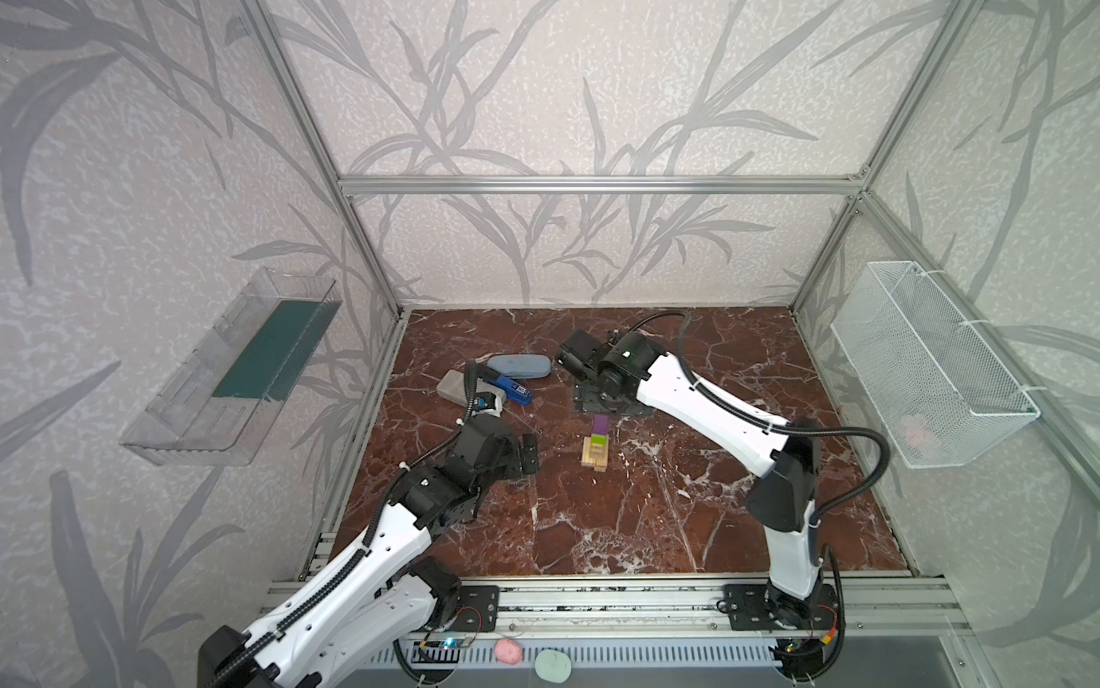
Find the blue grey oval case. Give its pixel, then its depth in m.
(515, 365), 1.068 m
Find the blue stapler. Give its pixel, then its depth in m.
(516, 391), 1.011 m
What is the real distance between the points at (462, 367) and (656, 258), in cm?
60.6
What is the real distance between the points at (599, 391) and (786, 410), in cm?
63.0
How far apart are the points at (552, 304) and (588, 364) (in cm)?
69.3
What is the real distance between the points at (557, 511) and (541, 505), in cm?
3.6
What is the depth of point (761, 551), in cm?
81.8
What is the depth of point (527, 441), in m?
0.711
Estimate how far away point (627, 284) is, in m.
1.233
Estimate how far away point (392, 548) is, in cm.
47.7
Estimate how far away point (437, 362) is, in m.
1.122
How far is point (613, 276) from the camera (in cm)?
121.0
